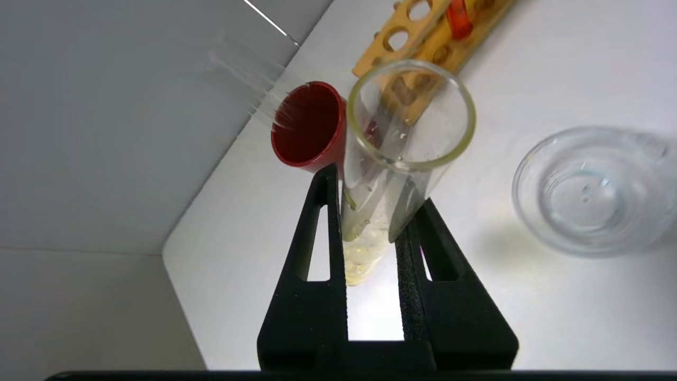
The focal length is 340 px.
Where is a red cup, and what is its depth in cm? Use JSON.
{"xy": [309, 142], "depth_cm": 35.3}
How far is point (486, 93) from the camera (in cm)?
31.6
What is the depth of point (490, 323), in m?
0.071
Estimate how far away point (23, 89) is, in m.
0.331
